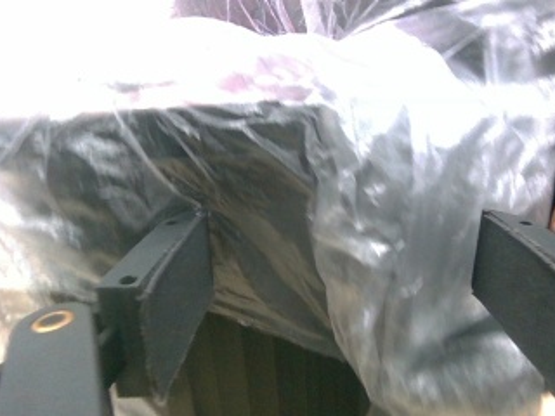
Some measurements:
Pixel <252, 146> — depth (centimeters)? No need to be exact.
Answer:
9 centimeters
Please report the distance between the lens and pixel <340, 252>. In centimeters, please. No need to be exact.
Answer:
9 centimeters
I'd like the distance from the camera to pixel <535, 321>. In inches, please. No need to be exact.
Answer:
3 inches
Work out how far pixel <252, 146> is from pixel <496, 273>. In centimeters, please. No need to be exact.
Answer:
7 centimeters
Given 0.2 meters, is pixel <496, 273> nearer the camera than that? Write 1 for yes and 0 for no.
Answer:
1
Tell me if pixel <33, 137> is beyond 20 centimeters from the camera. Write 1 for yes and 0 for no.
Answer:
0
